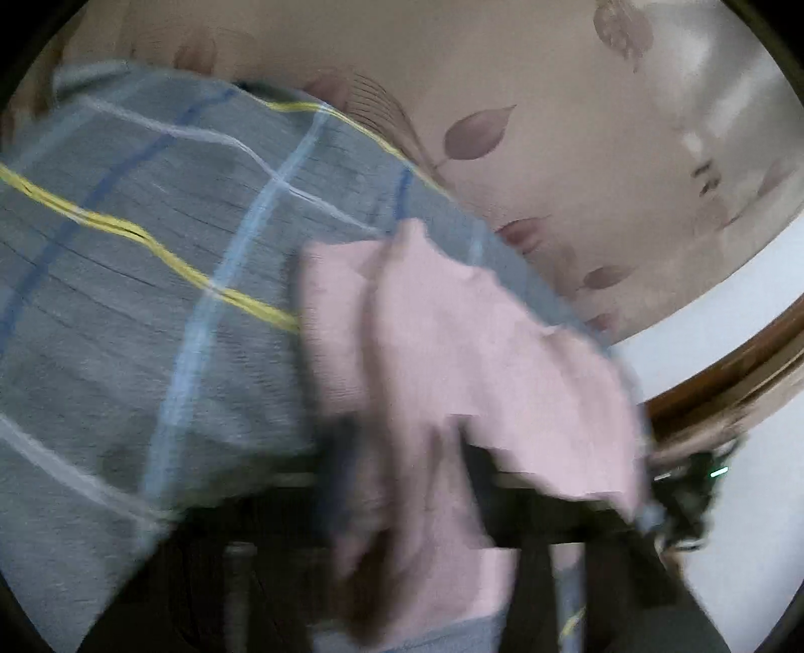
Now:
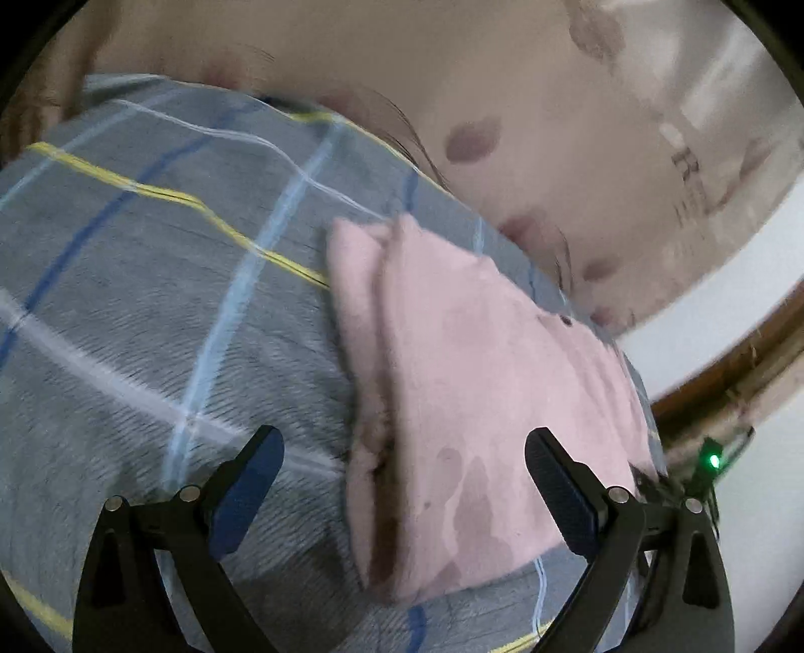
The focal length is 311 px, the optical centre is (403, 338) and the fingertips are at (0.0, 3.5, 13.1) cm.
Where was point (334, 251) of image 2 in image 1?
[310, 281]
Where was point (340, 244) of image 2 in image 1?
[318, 270]
